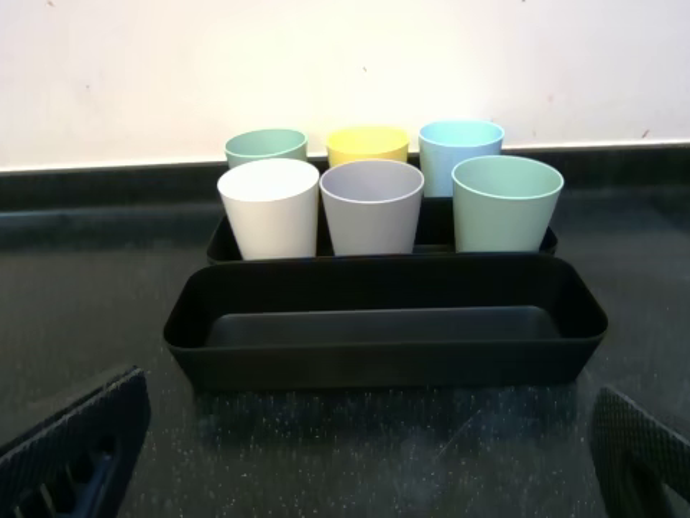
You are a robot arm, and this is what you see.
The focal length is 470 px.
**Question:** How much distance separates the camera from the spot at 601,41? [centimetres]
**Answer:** Approx. 41.6 cm.

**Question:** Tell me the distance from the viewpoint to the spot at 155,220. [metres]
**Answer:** Approx. 0.483 m.

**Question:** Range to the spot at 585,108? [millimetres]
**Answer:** Approx. 446 mm.

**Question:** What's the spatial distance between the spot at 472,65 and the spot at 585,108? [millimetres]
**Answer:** Approx. 120 mm.

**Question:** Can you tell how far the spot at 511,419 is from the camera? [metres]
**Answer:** Approx. 0.261 m.

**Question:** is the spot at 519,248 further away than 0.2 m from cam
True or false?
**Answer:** True.

